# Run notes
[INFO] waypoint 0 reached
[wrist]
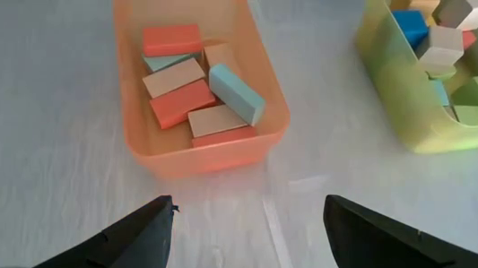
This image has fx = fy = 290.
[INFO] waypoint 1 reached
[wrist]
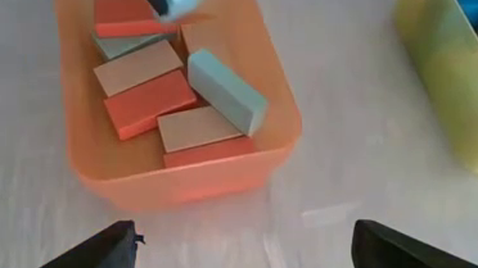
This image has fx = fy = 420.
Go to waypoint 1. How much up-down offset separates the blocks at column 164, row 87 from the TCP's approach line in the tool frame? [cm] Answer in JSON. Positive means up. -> {"up_cm": 0.8}
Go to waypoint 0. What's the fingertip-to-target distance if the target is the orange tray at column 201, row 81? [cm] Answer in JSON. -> {"value_cm": 21.5}
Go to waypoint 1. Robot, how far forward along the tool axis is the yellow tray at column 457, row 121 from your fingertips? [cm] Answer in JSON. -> {"value_cm": 18.8}
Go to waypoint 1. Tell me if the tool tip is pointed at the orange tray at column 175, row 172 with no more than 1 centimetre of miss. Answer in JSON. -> {"value": false}
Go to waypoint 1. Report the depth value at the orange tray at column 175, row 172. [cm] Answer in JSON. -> {"value_cm": 21.7}
